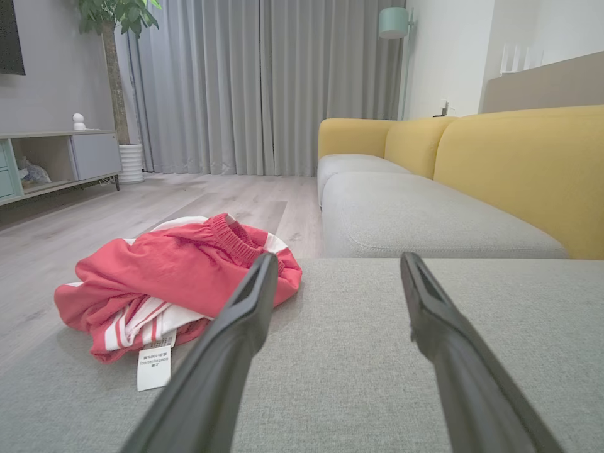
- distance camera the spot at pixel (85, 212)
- Roughly 2.21 m
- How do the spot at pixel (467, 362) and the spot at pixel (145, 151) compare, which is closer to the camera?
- The spot at pixel (467, 362)
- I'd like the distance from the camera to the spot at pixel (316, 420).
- Roughly 0.22 m
